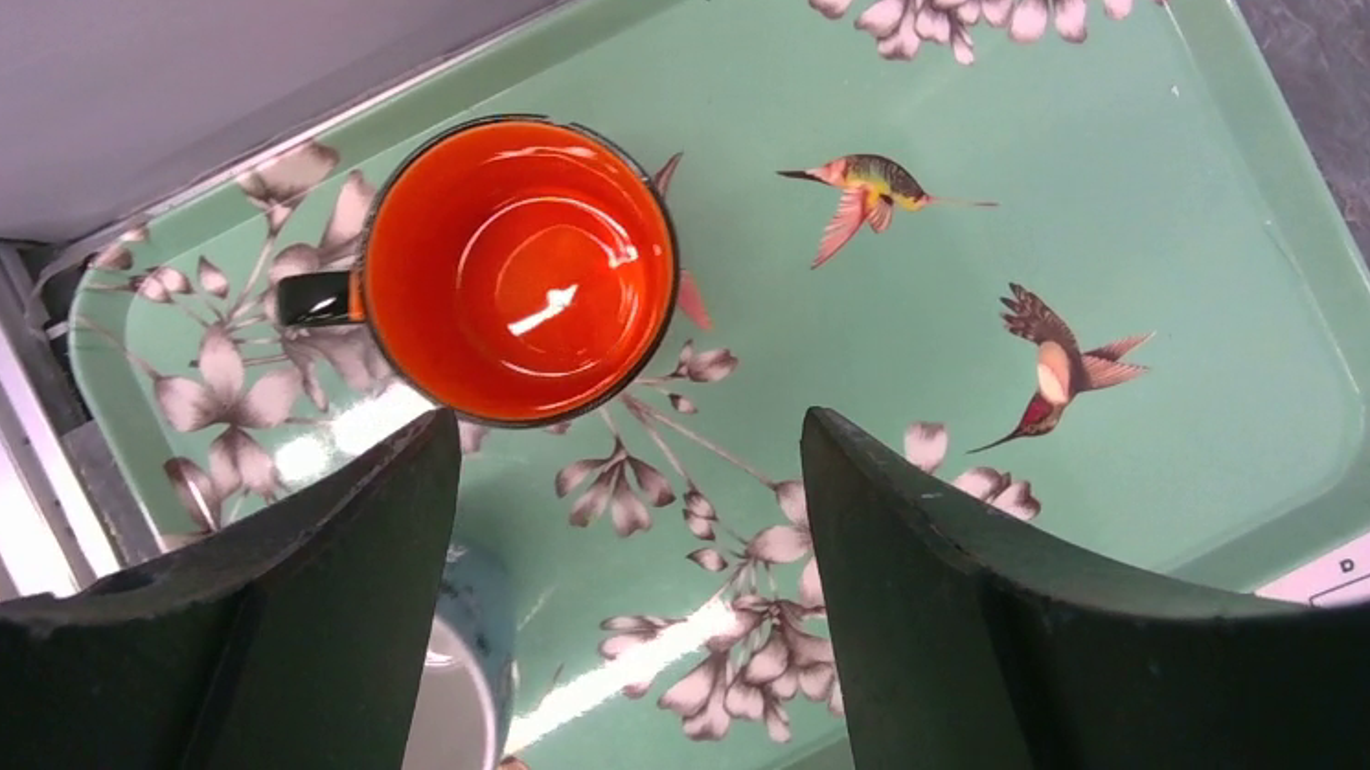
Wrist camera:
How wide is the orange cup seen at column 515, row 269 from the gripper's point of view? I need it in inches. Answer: 3.4 inches wide.
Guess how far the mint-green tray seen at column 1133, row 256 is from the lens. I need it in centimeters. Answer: That's 30.7 centimeters.
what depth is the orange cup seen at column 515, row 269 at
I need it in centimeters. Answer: The camera is 29.8 centimeters from the orange cup seen at column 515, row 269.
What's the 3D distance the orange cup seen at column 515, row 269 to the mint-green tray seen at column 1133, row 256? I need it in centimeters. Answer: approx 23.8 centimeters
